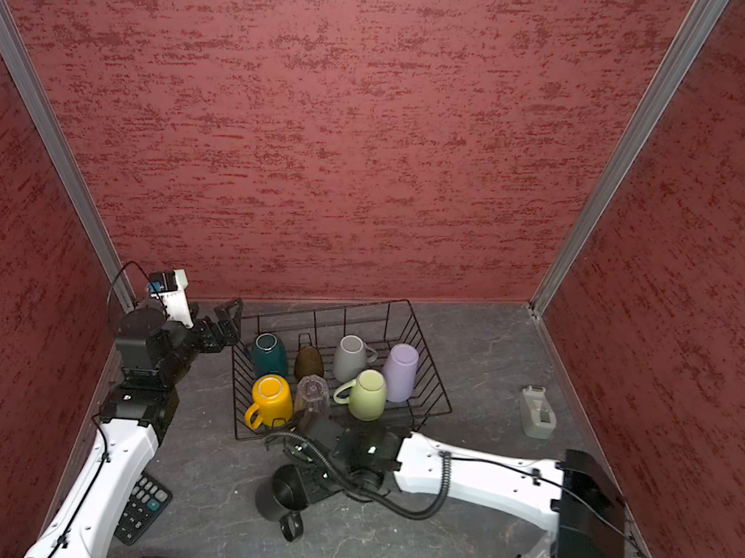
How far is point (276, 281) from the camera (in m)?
1.22
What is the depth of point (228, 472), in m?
0.92
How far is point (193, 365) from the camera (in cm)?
109.5
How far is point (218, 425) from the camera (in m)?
0.99
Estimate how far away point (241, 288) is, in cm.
124.6
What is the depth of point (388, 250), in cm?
112.8
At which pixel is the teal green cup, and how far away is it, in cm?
(268, 354), 95.1 cm
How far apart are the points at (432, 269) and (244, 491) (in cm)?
75.2
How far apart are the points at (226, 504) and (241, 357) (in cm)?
33.1
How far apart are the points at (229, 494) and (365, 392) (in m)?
0.35
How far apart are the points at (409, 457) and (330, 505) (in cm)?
40.0
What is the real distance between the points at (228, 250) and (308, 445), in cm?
70.3
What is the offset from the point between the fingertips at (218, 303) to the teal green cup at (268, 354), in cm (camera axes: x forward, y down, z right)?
19.2, 9.5, 6.8
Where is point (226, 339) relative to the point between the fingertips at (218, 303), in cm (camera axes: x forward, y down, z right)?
-6.5, 6.6, 2.8
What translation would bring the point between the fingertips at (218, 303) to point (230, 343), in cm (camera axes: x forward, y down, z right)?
-6.2, 7.1, 3.3
